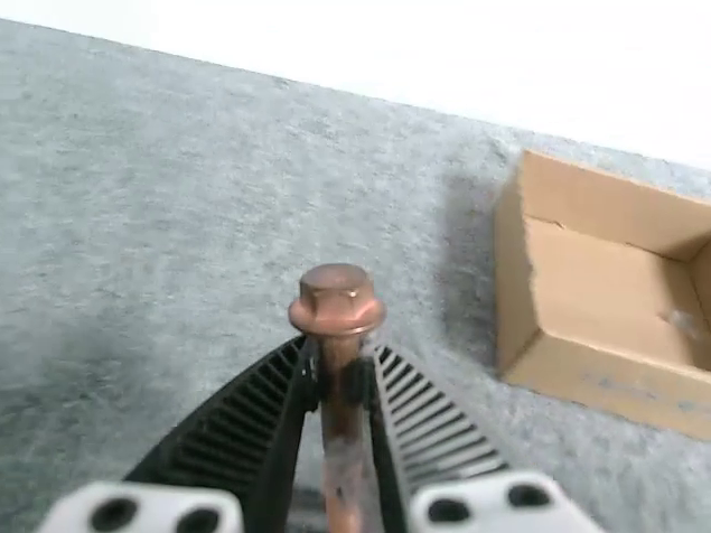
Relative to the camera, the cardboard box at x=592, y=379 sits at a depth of 0.256 m.
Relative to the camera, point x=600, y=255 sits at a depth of 0.362 m.
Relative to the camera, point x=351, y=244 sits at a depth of 0.319 m.
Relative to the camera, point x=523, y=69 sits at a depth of 0.420 m.
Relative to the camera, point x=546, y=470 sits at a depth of 0.246 m.
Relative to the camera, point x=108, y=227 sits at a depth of 0.286 m.
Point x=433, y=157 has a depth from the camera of 0.402 m.
